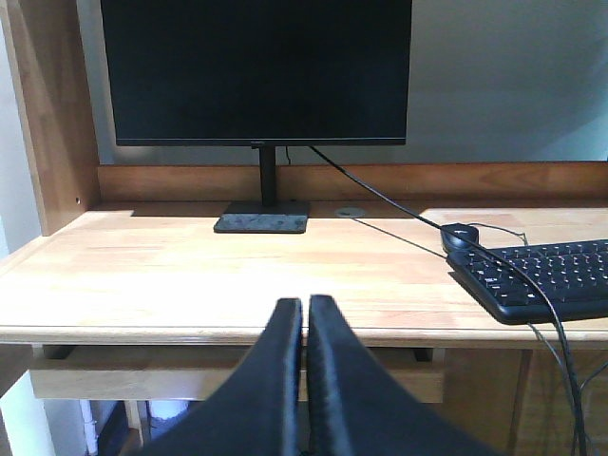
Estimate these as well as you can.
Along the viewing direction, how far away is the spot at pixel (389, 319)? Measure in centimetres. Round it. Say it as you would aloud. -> Fifty-nine centimetres.
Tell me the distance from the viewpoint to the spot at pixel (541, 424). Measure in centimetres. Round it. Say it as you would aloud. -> Sixty-three centimetres.
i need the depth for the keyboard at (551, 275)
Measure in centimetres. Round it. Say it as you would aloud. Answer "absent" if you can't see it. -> Sixty-four centimetres.
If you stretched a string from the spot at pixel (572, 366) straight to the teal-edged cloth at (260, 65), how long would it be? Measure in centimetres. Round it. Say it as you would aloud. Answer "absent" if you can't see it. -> absent
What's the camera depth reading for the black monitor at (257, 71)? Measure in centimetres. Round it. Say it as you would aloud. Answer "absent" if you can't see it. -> Eighty-six centimetres.
